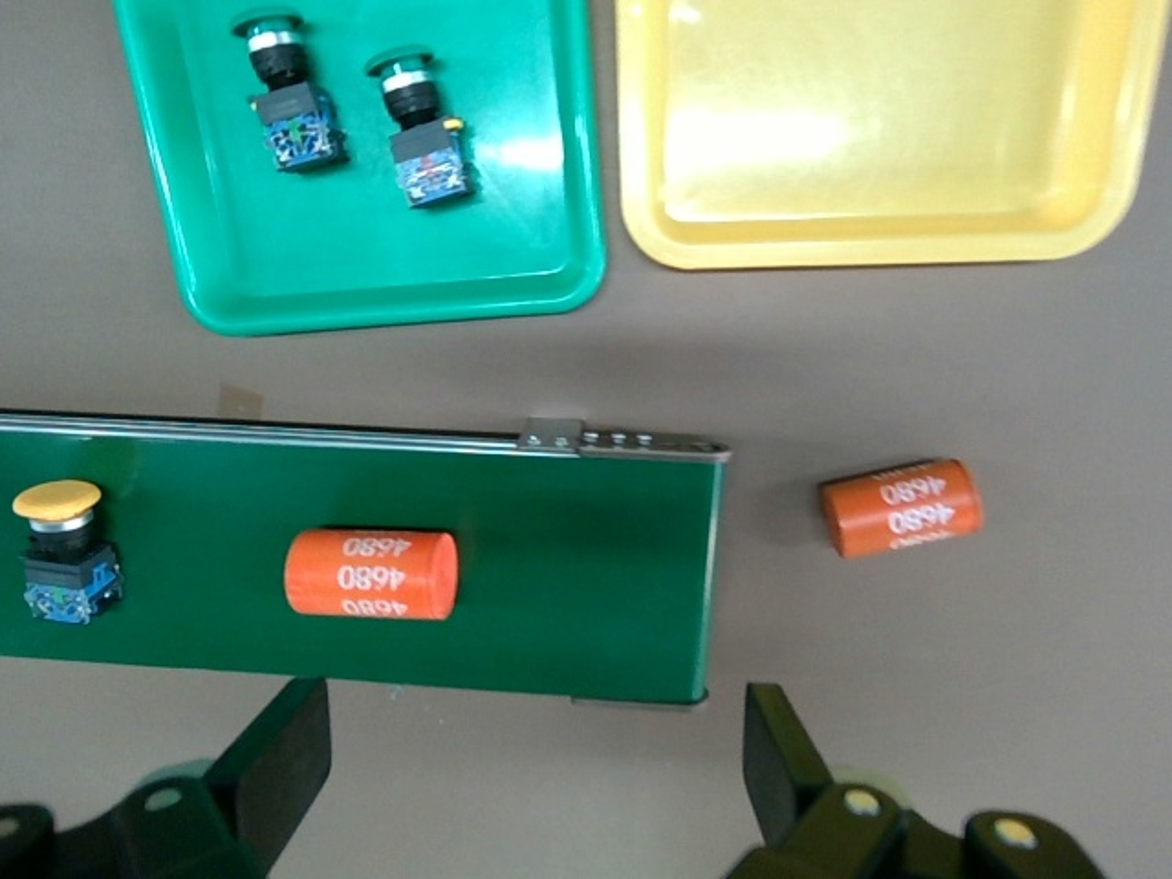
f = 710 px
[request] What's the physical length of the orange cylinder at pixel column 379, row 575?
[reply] Maybe 0.091 meters.
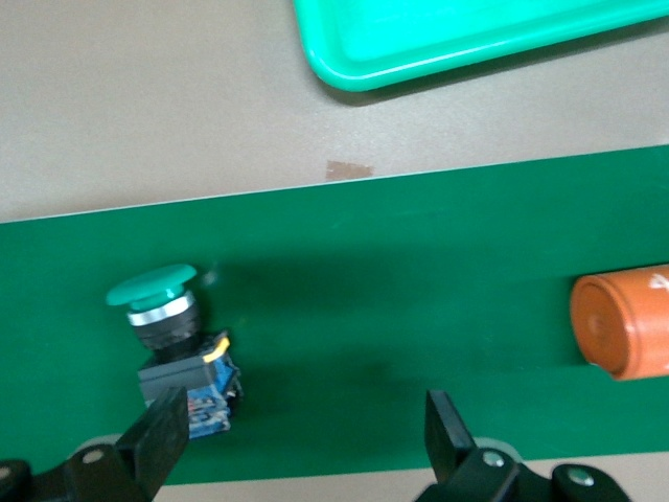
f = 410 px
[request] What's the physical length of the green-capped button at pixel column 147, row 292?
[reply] Maybe 0.041 meters.
